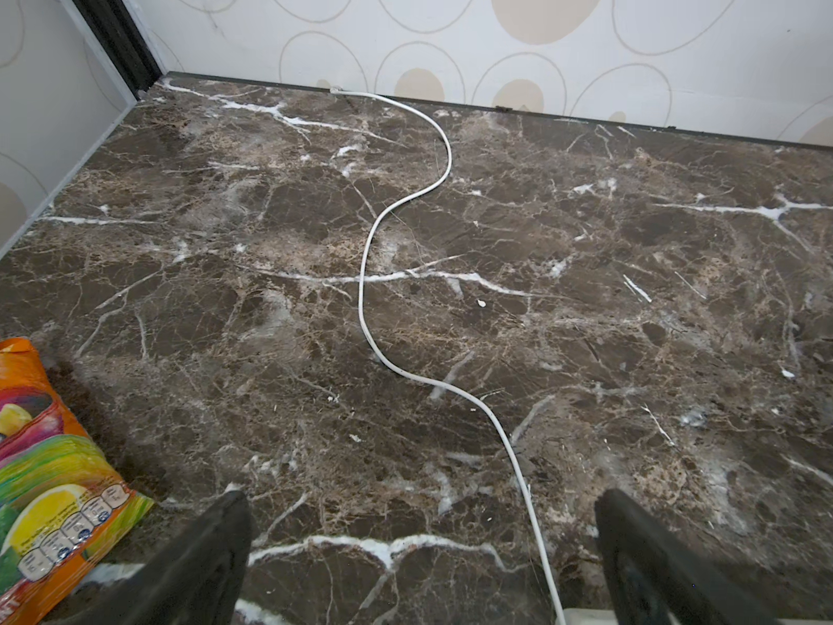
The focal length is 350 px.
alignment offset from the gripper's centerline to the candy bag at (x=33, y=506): left by 17.7 cm / down by 5.8 cm
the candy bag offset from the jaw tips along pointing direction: 4.7 cm
